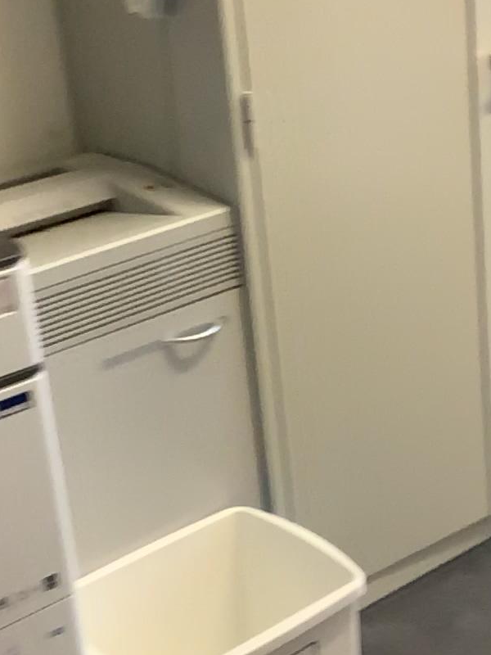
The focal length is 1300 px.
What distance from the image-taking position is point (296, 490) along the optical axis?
228 centimetres

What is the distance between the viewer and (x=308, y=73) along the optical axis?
2049mm

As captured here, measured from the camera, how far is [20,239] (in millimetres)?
1908

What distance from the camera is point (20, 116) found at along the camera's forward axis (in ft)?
7.54

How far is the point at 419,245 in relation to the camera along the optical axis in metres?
2.29

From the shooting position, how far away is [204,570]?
2147 millimetres

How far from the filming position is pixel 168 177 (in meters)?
2.18

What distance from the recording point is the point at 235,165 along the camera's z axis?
2025 mm

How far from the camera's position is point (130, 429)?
203 centimetres
